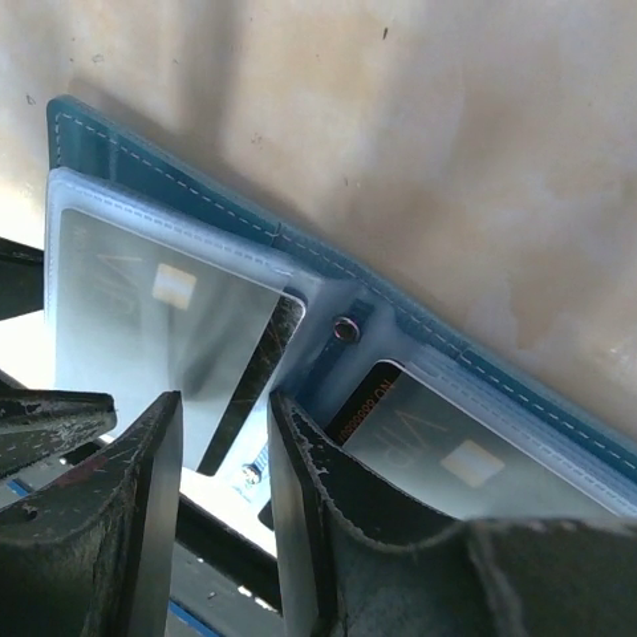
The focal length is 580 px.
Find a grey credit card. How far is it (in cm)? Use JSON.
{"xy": [167, 321], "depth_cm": 13.1}
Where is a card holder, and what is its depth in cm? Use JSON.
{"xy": [362, 325], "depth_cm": 11.8}
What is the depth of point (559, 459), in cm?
10.2
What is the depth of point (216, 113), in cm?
11.4
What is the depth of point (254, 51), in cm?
10.2
